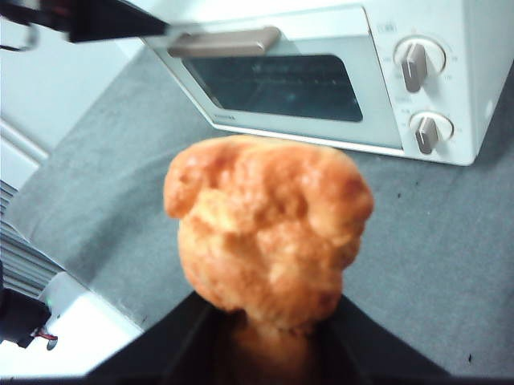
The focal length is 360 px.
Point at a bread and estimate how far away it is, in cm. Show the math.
Pixel: (269, 228)
Opposite edges: (164, 192), (353, 258)
Span in the image = √((353 − 164)² + (258 − 192)²) = 200 px
True span ≈ 4.7 cm
Depth = focal length × true span / span in the image = 360 × 4.7 / 200 = 8.5 cm
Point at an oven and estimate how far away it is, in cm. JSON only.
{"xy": [474, 80], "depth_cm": 26.5}
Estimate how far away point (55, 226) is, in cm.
65.7
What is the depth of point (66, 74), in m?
1.409
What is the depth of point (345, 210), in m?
0.078
